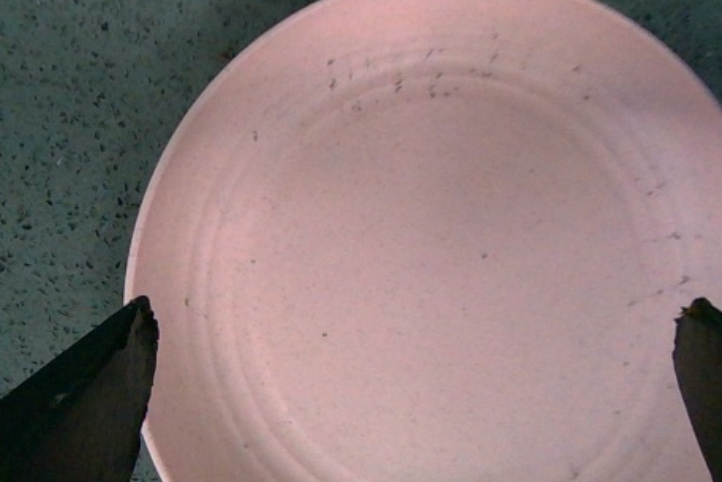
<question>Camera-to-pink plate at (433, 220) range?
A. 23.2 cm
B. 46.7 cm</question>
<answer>A. 23.2 cm</answer>
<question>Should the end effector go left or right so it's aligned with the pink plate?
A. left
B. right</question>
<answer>B. right</answer>
